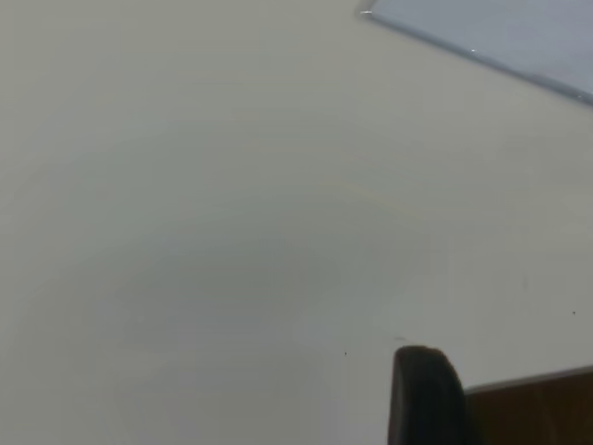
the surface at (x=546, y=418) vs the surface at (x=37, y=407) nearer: surface at (x=37, y=407)
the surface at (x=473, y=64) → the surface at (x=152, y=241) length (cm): 25.6
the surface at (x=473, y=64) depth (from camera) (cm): 56.0
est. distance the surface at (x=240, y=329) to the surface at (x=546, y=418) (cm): 98.2
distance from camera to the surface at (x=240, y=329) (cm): 48.9
